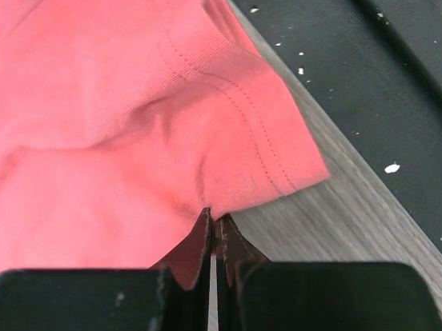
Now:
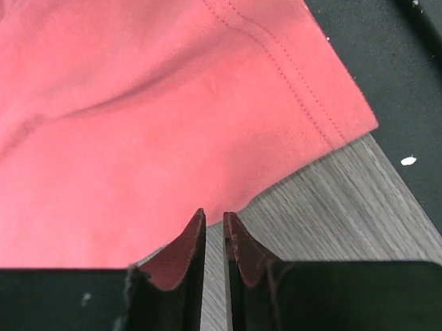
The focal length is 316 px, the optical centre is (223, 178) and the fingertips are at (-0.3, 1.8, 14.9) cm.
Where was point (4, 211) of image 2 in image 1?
out of view
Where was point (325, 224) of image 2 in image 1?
[314, 237]
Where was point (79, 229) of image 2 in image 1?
[71, 256]
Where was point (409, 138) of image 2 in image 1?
[390, 146]
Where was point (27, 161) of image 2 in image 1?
[16, 193]
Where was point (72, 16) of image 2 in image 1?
[46, 57]
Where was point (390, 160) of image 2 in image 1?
[373, 169]
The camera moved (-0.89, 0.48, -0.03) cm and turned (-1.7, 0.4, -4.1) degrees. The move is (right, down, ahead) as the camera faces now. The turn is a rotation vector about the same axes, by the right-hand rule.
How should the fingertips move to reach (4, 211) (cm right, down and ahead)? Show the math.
Same point in image 1: out of view, so can't triangulate
Depth by eye ≈ 22.3 cm
Right of the camera ≈ -15.7 cm
Down from the camera ≈ 2.4 cm
Offset = (right, down, depth) - fingertips = (-15.7, 2.4, 22.3) - (-0.3, 1.8, 14.9) = (-15.4, 0.6, 7.4) cm
Would the fingertips close on that exact spot? no
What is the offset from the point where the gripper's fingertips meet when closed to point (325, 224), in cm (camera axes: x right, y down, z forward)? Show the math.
Same point in image 1: (314, 237)
Lens distortion: small
With the camera's turn undone = (314, 237) rotated by (1.7, -0.4, 4.1) degrees = (307, 233)
Shift in x = 307 - 325 = -18 px
Pixels from centre = 307 - 223 = 84 px
Depth = (focal length × move right - pixels from centre × move ahead) / shift = (316 × (-0.89) - 84 × (-0.03)) / (-18) = (-281.24 - (-2.52)) / (-18) = -278.72 / (-18) = 15.5 cm
Right of the camera = (x - centre x) × depth / focal length = (325 - 223) × 15.5 / 316 = 5.0 cm
Down from the camera = (y - centre y) × depth / focal length = (224 - 178) × 15.5 / 316 = 2.3 cm
Offset = (right, down, depth) - fingertips = (5.0, 2.3, 15.5) - (-0.3, 1.8, 14.9) = (5.3, 0.5, 0.6) cm
Would the fingertips close on that exact spot? no
